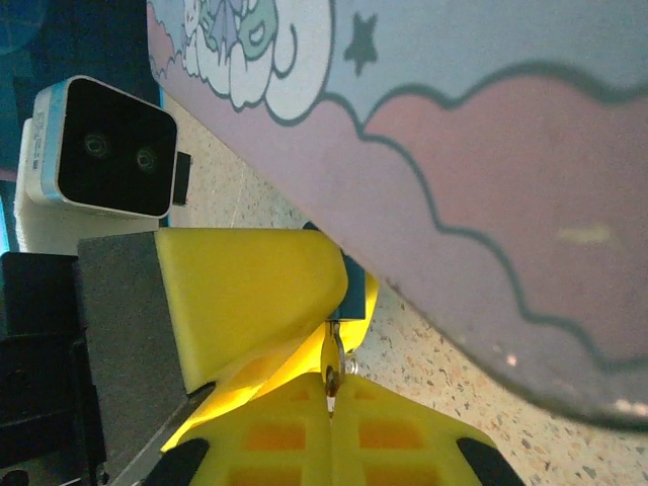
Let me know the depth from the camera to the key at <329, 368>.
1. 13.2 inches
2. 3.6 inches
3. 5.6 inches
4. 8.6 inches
2.
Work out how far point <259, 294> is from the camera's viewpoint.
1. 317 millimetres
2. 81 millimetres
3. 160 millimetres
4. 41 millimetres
2.
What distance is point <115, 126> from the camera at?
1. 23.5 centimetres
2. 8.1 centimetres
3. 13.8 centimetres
3.
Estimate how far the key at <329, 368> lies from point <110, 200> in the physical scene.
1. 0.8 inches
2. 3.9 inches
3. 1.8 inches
2.
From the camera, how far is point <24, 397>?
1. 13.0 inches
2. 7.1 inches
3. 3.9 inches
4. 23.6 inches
3.
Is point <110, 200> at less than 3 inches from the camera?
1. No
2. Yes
1.
